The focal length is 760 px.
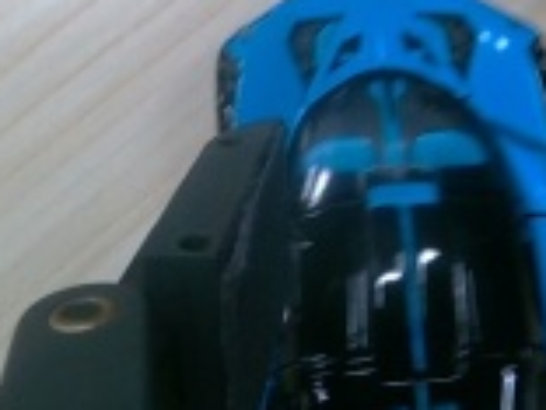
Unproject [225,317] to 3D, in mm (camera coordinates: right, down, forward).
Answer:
(-4, 10, 72)

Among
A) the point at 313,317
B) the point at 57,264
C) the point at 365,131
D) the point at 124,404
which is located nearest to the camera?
the point at 124,404

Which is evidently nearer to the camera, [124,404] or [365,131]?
[124,404]

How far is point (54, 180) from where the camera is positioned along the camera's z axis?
170 mm

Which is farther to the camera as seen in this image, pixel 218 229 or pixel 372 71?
pixel 372 71

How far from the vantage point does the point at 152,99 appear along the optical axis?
6.89 inches

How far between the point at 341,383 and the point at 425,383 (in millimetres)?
13

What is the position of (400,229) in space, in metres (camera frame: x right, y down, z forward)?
(0.021, 0.004, 0.124)

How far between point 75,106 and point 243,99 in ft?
0.162

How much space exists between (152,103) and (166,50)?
0.55 inches

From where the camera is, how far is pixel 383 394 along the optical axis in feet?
0.379

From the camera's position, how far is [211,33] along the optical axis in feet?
0.592

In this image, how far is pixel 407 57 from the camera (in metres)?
0.144

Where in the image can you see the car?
[411,289]

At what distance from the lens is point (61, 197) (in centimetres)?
16.8

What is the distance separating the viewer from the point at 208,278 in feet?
0.231

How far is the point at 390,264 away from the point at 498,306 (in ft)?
0.061

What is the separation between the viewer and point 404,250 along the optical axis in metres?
0.122
